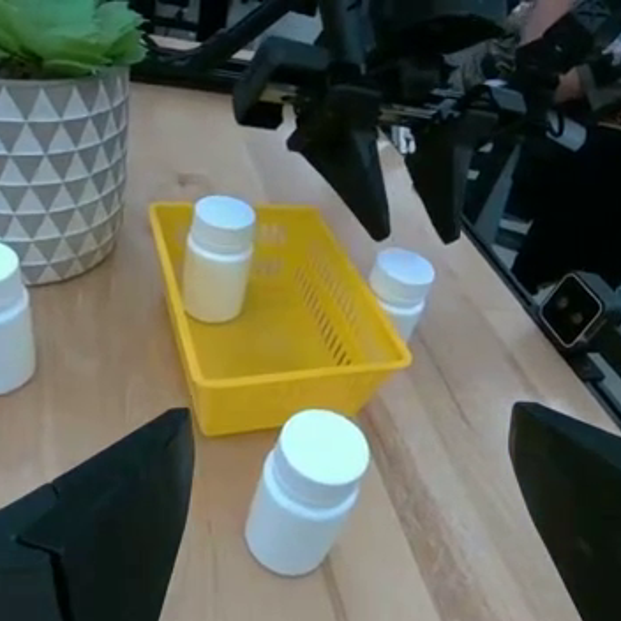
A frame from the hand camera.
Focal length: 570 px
<question>Does reaching the white bottle @ column 316, row 464 with the camera take a longer move than reaching the stored bottle @ column 223, row 230?
A. no
B. yes</question>
<answer>A</answer>
<question>If this photo were rotated 180 degrees, which would then sit nearer the top edge, the stored bottle @ column 223, row 230 or the white bottle @ column 316, row 464?
A. the white bottle
B. the stored bottle</question>
<answer>A</answer>
<question>From the camera's view, which side of the gripper is the stored bottle @ column 223, row 230 on, left or right?
A. right
B. left</question>
<answer>B</answer>
<question>Pulled directly away from the camera, would the stored bottle @ column 223, row 230 lead the way ahead of the white bottle @ column 316, row 464?
A. yes
B. no</question>
<answer>A</answer>
<question>Seen from the wrist camera, if the arm fetches the stored bottle @ column 223, row 230 and brings it back to the gripper's starting point, is the trip back a move to the left?
A. no
B. yes</question>
<answer>A</answer>
